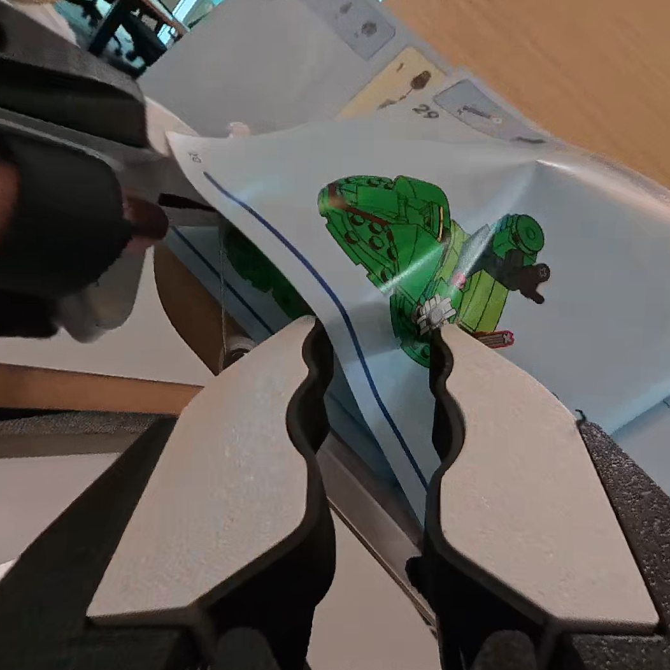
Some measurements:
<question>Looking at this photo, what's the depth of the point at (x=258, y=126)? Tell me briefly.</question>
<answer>195 mm or so.</answer>
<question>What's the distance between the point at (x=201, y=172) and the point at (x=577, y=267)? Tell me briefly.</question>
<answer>Straight line: 104 mm.</answer>
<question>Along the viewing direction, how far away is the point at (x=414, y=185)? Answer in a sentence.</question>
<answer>Its depth is about 141 mm.</answer>
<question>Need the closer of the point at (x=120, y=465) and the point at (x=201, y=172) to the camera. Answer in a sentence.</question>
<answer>The point at (x=120, y=465) is in front.</answer>
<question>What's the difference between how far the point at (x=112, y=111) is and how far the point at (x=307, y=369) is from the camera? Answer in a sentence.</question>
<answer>That's about 24 mm.</answer>
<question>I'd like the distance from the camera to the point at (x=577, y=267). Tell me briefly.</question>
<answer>Looks like 138 mm.</answer>
